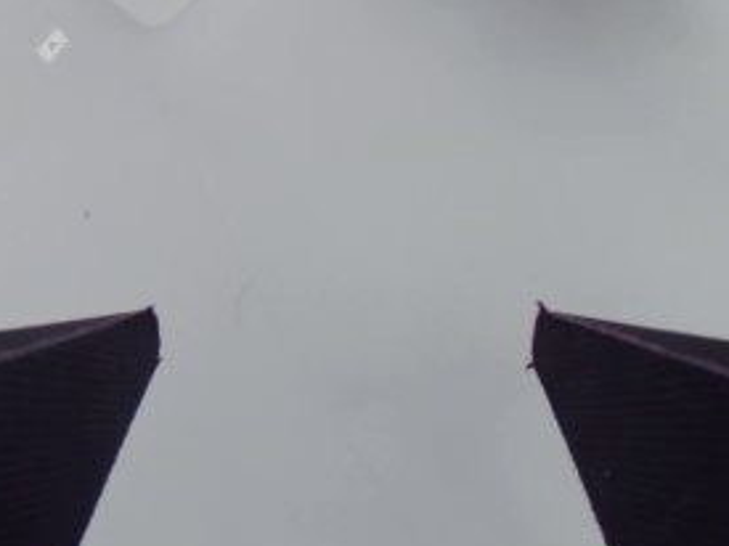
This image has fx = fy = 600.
| the spot at pixel x=613, y=356 depth estimate | 8.2 cm |
| 3D distance between the spot at pixel x=406, y=536 and the spot at pixel x=271, y=512 | 6.0 cm |
| closer to viewer the spot at pixel x=634, y=422 vs the spot at pixel x=406, y=536 | The spot at pixel x=634, y=422 |
| the spot at pixel x=271, y=512 observed depth | 25.3 cm |
| the spot at pixel x=576, y=348 distance from viewpoint | 9.3 cm |
| the spot at pixel x=396, y=245 camera range | 25.9 cm |
| the spot at pixel x=67, y=186 range from camera | 28.1 cm |
| 3D dist the spot at pixel x=634, y=422 to the spot at pixel x=396, y=245 | 18.7 cm |
